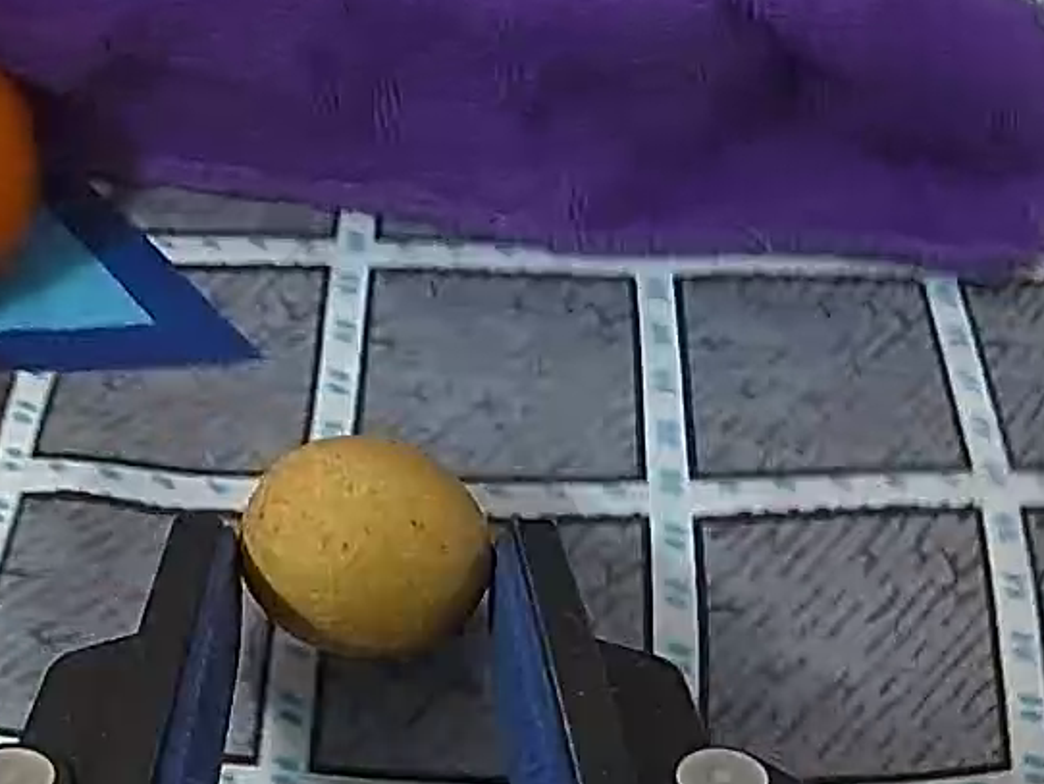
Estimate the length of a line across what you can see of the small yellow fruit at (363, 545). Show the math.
True size ~ 2.2 cm
Opposite edges: (346, 656), (380, 437)
Size in pixels = sqrt((380 - 346)**2 + (656 - 437)**2) = 222 px
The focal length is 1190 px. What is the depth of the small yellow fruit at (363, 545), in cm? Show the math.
Depth = focal length * true size / size in pixels = 1190 * 2.2 / 222 = 11.8 cm
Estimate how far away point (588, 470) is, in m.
0.143
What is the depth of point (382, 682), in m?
0.126
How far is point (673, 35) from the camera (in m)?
0.148
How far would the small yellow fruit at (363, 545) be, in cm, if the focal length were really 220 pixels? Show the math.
Depth = focal length * true size / size in pixels = 220 * 2.2 / 222 = 2.2 cm
